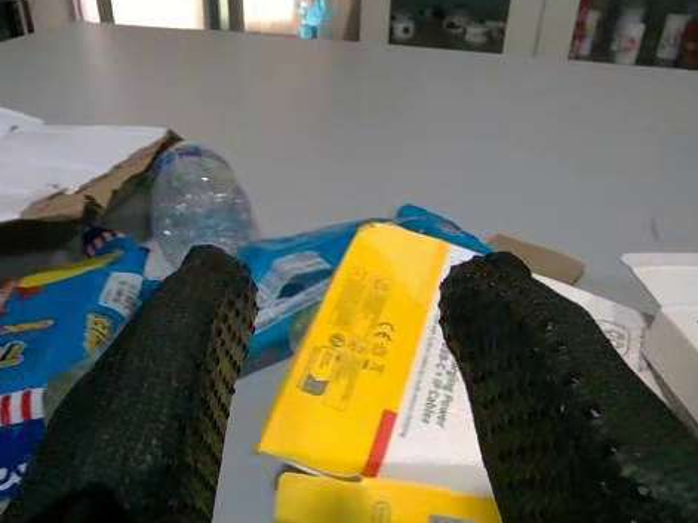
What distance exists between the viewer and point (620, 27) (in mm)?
1089

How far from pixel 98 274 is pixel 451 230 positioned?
0.574 feet

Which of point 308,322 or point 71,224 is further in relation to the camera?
point 71,224

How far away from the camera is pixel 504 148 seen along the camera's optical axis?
47.2 centimetres

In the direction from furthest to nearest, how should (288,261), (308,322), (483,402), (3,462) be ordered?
(288,261) > (308,322) > (3,462) > (483,402)

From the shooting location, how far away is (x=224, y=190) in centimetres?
28.4

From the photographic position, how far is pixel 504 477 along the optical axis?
8.2 cm

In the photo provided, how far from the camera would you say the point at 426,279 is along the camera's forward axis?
0.229m

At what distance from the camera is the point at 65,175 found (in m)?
0.306

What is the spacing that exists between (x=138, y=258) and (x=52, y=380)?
0.100 metres

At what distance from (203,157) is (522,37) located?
0.969m

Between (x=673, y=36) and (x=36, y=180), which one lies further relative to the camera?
(x=673, y=36)

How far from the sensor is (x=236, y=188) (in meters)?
0.291

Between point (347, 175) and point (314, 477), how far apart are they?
27.0 cm

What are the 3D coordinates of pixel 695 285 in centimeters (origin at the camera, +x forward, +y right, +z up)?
(22.9, 12.6, -0.8)

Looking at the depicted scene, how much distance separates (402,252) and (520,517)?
0.160m

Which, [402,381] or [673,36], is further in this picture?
[673,36]

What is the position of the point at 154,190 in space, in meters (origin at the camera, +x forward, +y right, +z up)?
(0.306, -0.102, 0.037)

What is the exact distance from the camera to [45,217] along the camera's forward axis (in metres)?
0.240

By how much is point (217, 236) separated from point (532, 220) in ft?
0.642

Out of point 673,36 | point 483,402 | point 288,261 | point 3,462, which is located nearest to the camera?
point 483,402

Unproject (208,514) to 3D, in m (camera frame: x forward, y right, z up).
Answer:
(0.071, -0.017, -0.030)

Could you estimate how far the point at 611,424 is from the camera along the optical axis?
63 mm
